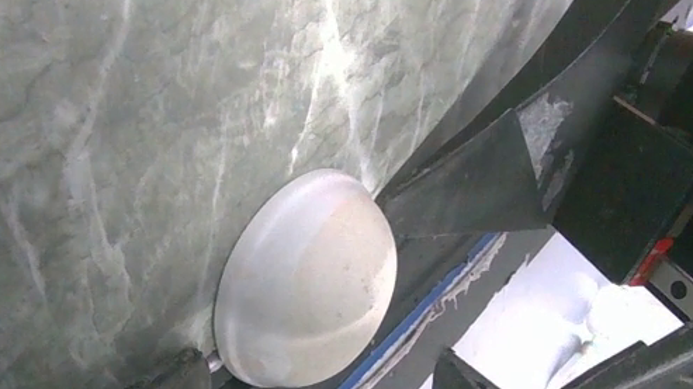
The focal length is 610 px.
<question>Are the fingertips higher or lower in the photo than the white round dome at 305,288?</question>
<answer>lower</answer>
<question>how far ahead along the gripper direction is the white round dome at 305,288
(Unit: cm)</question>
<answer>1.3 cm</answer>
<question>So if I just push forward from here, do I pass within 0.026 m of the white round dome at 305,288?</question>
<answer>yes</answer>
